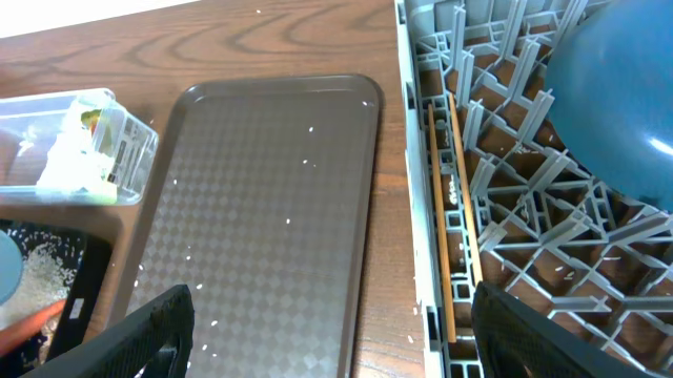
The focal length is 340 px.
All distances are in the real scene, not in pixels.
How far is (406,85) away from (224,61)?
0.331 metres

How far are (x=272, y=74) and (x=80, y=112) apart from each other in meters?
0.243

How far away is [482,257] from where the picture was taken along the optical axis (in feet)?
1.068

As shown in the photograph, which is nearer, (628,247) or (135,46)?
(628,247)

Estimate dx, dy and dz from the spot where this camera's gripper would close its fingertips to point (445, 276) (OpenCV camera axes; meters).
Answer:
(0.102, 0.047, 0.217)

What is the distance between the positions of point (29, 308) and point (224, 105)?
1.220 ft

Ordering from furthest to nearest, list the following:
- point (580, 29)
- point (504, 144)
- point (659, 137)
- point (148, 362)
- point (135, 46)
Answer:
point (135, 46) → point (504, 144) → point (580, 29) → point (659, 137) → point (148, 362)

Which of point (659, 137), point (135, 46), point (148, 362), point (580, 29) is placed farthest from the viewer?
point (135, 46)

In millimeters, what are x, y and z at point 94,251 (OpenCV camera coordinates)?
(-302, 82, 426)

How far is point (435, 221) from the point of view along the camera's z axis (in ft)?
1.092

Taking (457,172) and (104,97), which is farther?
(104,97)

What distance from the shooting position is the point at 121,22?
615mm

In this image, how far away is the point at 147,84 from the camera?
541 millimetres

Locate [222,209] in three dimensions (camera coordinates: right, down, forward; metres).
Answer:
(-0.138, 0.028, 0.423)

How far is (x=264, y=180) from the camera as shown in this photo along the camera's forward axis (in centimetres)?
42.1

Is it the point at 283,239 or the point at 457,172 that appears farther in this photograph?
the point at 283,239

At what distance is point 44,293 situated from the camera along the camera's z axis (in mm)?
452

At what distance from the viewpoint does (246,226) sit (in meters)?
0.407

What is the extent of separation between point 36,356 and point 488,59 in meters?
0.649

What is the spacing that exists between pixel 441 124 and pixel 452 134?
1.8 cm

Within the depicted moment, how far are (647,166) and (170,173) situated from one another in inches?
19.58

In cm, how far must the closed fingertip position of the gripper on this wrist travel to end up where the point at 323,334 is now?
27.3

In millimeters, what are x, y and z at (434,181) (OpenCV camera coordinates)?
(104, -6, 349)

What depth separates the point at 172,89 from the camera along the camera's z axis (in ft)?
1.713

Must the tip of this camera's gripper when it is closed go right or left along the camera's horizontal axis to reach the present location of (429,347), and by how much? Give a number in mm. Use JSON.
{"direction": "right", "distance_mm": 65}

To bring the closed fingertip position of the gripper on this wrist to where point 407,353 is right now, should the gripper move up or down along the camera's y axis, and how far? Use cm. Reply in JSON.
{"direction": "down", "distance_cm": 12.3}

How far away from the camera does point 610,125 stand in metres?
0.248
